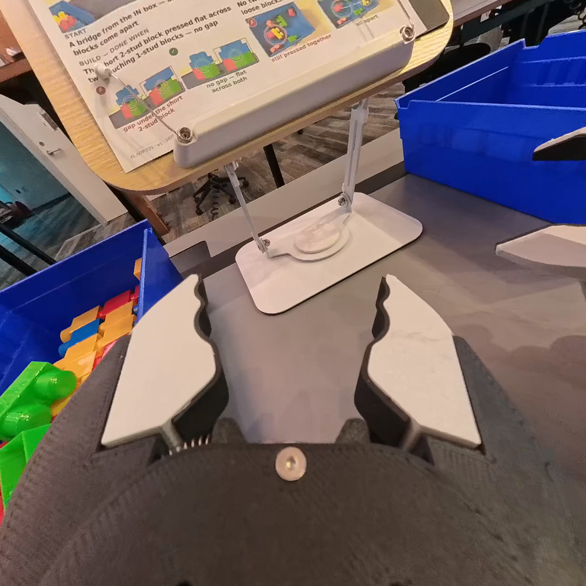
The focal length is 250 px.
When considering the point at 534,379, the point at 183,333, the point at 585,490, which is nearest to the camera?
the point at 183,333

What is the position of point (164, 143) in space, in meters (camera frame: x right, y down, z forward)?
(-0.100, -0.116, 0.192)

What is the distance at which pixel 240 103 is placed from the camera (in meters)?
0.178

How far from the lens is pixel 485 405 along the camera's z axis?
0.064 m

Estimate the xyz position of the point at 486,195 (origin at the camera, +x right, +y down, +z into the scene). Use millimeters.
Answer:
(233, -117, 296)

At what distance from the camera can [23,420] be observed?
0.206 metres

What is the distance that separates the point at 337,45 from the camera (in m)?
0.206

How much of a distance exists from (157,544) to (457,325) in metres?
0.232

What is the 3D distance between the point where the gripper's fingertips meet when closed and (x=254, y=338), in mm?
141

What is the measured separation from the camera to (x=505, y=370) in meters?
0.175

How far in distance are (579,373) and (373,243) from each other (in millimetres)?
203

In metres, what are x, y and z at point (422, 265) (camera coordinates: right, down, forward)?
(0.138, -0.029, 0.262)

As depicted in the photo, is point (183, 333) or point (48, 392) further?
point (48, 392)

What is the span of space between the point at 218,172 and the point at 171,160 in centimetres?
378.7

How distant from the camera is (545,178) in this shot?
230 millimetres

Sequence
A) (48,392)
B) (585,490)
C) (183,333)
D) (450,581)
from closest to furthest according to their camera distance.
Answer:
1. (450,581)
2. (183,333)
3. (585,490)
4. (48,392)

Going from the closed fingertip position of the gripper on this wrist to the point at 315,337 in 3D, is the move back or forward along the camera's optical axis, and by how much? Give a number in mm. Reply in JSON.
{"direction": "forward", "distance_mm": 99}

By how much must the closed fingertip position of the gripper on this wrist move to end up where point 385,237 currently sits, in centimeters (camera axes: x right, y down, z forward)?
(11.5, -5.8, 16.1)

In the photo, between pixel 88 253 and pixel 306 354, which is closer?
pixel 306 354

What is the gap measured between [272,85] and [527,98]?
42.1 centimetres

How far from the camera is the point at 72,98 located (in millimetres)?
189

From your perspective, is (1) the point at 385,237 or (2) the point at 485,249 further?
(1) the point at 385,237

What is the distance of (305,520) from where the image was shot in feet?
0.138

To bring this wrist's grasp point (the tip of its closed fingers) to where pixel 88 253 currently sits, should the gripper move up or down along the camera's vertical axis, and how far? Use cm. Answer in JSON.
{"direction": "up", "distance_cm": 4.0}

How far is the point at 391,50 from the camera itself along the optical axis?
0.623 feet

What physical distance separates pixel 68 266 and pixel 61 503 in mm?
363

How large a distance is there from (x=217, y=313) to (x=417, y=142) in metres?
0.361
